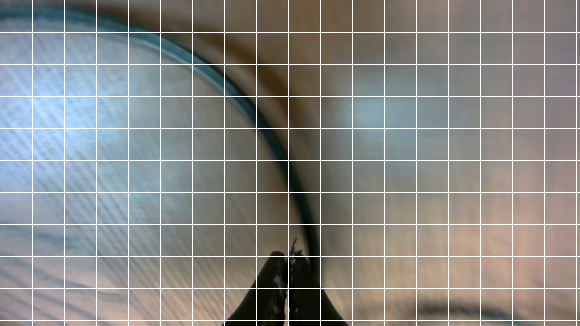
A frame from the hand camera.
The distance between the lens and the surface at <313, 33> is 0.081 m.
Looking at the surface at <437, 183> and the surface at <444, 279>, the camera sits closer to the surface at <437, 183>.
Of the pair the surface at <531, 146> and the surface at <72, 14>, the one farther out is the surface at <531, 146>.
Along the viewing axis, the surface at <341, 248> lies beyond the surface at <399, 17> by 0.033 m.
